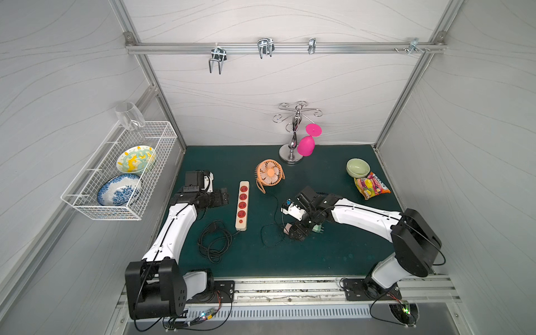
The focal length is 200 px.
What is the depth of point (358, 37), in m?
0.822
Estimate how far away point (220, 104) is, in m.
1.059
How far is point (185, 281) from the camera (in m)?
0.449
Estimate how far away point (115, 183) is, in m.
0.635
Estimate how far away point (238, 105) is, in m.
1.065
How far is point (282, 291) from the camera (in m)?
0.766
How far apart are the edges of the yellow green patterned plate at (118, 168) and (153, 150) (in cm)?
11.9
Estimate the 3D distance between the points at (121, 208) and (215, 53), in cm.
63.8
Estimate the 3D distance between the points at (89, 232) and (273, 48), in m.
0.877
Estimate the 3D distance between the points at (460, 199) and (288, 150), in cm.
75.6
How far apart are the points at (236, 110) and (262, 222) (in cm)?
58.9
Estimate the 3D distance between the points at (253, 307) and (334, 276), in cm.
32.6
